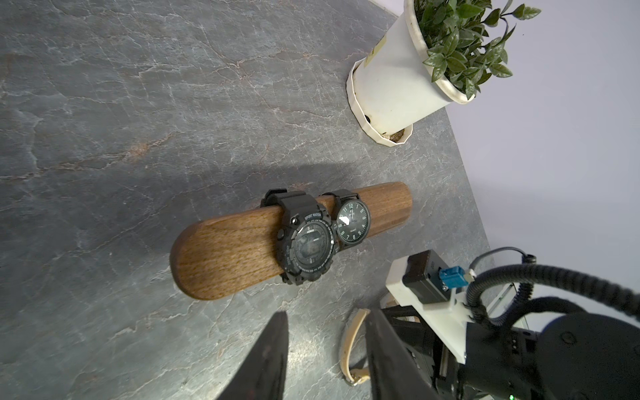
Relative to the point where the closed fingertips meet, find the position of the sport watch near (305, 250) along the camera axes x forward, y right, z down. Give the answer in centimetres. (7.4, -1.3, -1.3)
